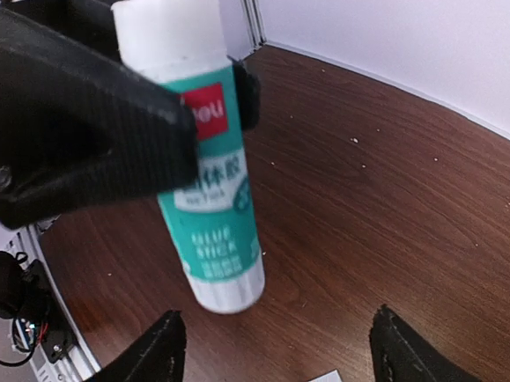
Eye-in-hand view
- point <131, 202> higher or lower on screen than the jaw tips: Higher
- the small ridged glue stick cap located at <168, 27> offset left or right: Left 2 centimetres
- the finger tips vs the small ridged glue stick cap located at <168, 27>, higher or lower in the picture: Lower
